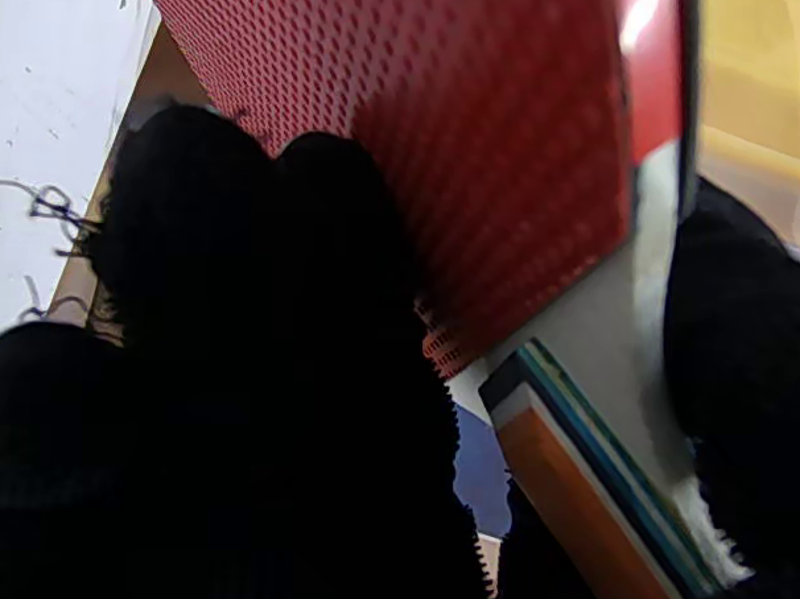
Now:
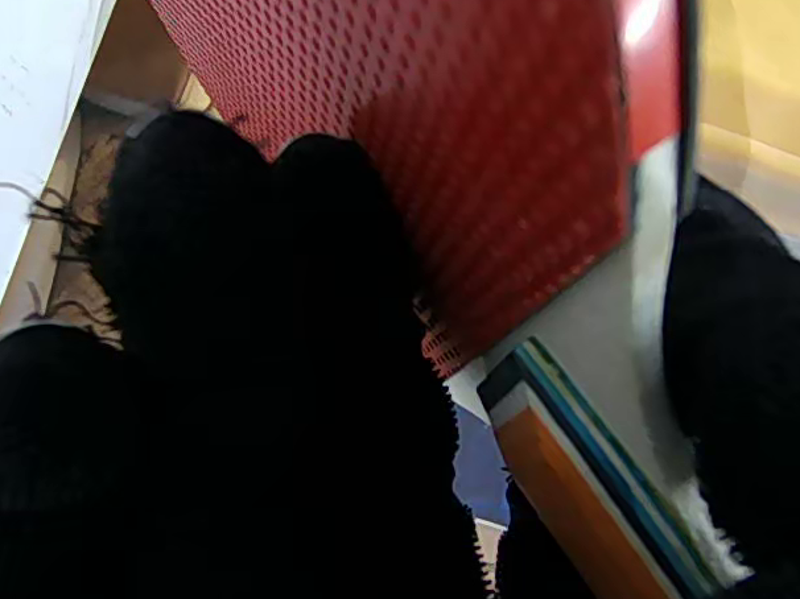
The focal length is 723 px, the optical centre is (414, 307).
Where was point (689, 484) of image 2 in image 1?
on the gripper
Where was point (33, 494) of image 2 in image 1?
on the gripper
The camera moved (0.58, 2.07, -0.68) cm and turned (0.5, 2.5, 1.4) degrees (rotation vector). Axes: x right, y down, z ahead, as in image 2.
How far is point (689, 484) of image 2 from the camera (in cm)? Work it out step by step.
Match in image 1: it moves with the camera, so can't triangulate
Depth by eye ≈ 8.8 cm
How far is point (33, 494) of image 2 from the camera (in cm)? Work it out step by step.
Match in image 1: it moves with the camera, so can't triangulate
Depth by eye ≈ 7.7 cm
